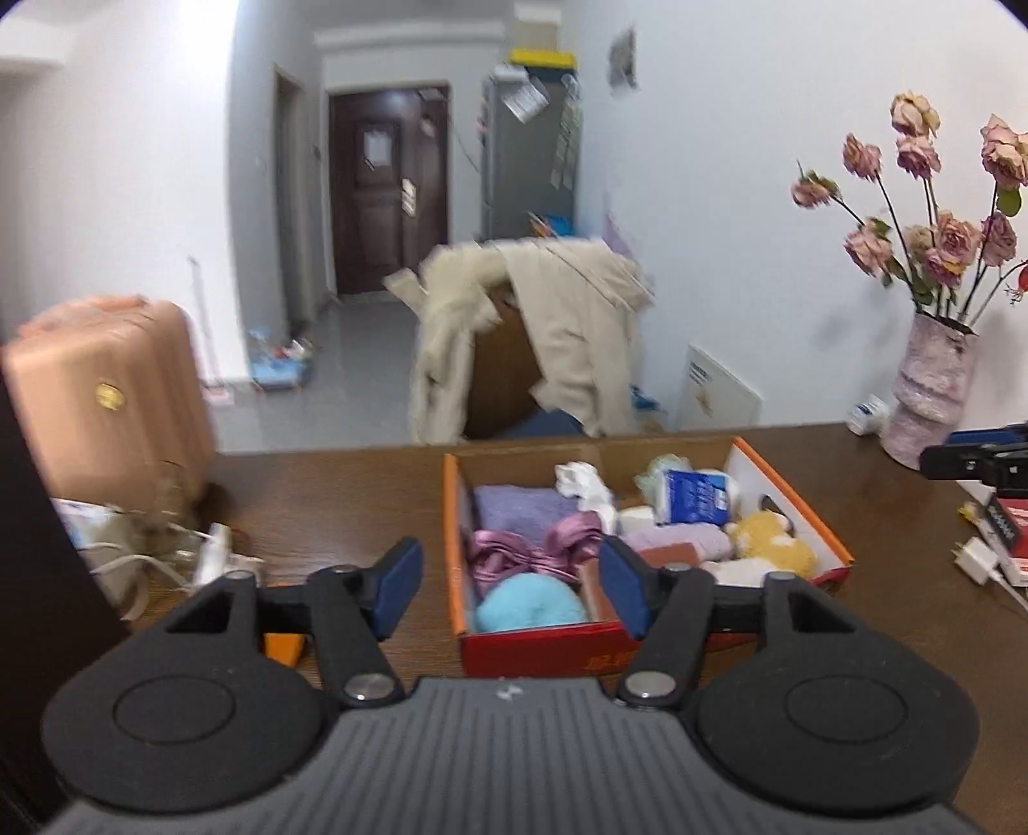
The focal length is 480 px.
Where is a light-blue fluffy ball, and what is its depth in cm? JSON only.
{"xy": [526, 601], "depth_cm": 33.6}
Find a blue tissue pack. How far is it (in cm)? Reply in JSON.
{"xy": [694, 497], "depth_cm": 43.8}
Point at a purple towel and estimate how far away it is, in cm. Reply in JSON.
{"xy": [526, 511], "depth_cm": 44.4}
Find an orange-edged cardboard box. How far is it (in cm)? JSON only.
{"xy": [597, 647], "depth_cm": 29.5}
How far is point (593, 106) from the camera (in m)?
2.170
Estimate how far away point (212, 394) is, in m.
2.408
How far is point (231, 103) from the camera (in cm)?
178.1
